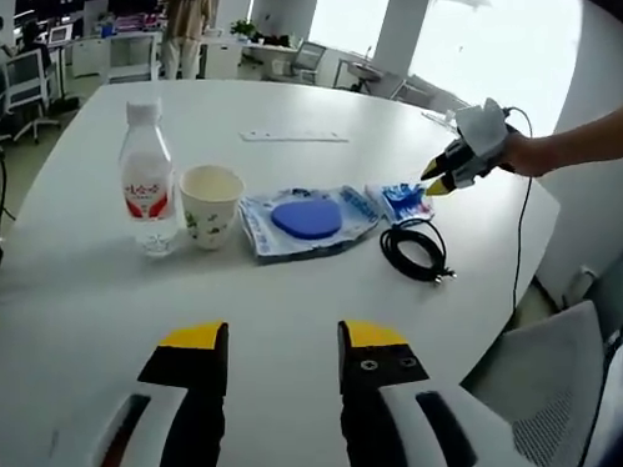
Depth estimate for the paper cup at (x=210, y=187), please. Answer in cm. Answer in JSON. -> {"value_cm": 30.6}
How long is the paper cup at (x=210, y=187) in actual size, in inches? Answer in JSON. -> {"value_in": 3.8}
